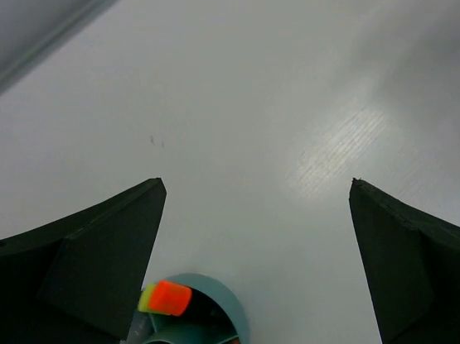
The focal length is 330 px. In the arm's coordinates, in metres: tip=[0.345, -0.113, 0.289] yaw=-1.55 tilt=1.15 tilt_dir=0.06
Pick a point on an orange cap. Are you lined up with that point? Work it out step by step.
Orange cap: at (170, 298)
Where the gripper would land if lowered straight down: (280, 219)
Gap right in the picture: about -0.101 m
Gap up in the picture: about -0.078 m
Picture right, in the arm's axes = (cos(yaw), sin(yaw)) = (cos(-1.55), sin(-1.55)) = (0.021, -1.000)
Picture up, in the arm's axes = (-sin(yaw), cos(yaw)) = (1.000, 0.021)
Move = gap right * picture right + gap up * picture up = -0.101 * (0.021, -1.000) + (-0.078) * (1.000, 0.021) = (-0.080, 0.099) m
New position = tip + move = (0.345, -0.113) + (-0.080, 0.099) = (0.265, -0.014) m
Length of the move = sqrt((-0.080)^2 + 0.099^2) = 0.127 m
Lined up (within 0.02 m)? 0.127 >= 0.02, so no
